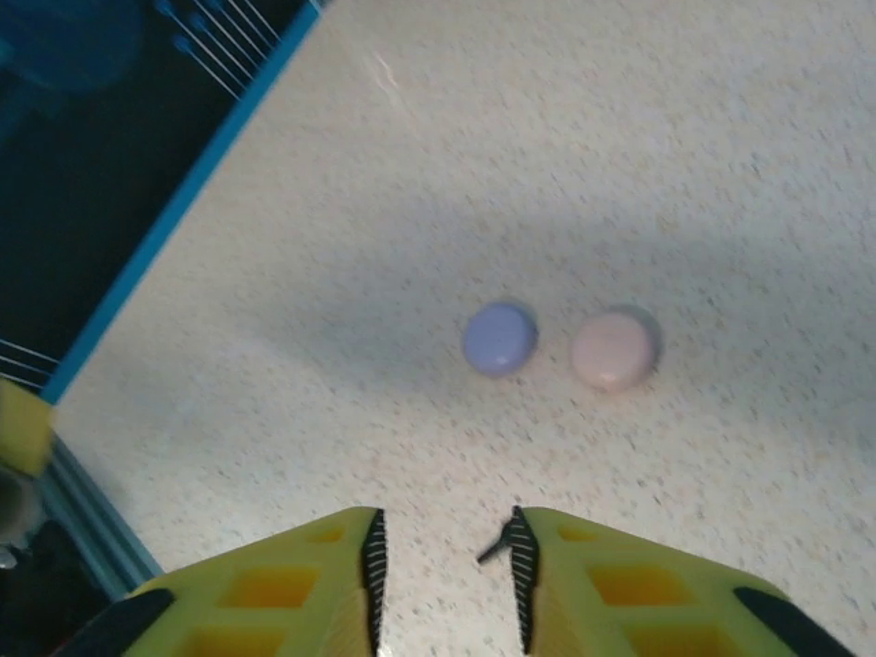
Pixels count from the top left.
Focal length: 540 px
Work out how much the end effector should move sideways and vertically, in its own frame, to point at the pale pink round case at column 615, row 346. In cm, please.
right 9.8 cm, down 7.1 cm
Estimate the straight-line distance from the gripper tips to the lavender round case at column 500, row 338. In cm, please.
26.0 cm
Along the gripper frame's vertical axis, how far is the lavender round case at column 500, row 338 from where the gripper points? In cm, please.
down 8.5 cm
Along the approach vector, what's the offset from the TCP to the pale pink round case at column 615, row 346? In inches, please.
8.1 in
